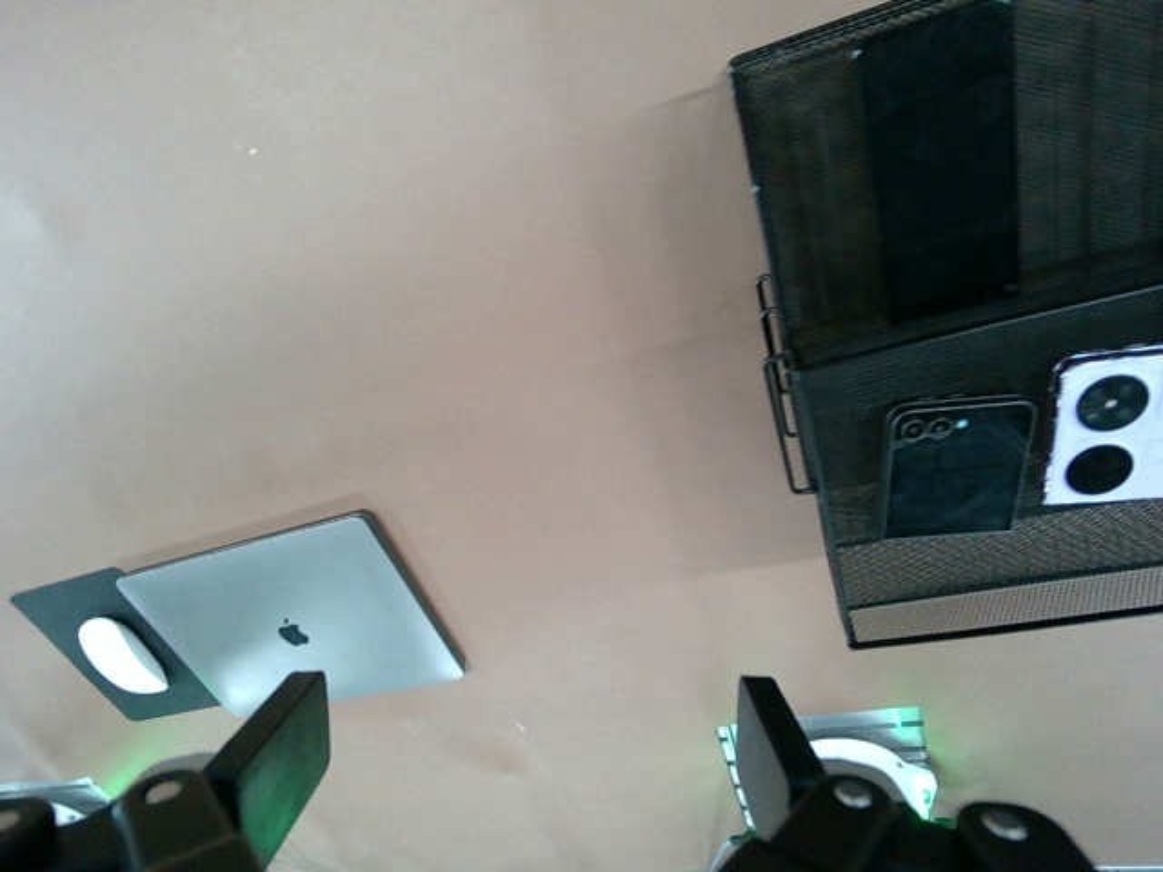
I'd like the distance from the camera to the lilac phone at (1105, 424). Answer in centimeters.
Somewhere near 35.2 centimeters.
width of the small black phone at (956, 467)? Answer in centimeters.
About 7.1 centimeters, judging by the image.
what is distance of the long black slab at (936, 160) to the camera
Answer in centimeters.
It's roughly 37.8 centimeters from the lens.
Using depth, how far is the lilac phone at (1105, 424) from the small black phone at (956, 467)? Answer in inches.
Around 2.8 inches.
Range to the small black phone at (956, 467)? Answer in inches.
Roughly 14.7 inches.
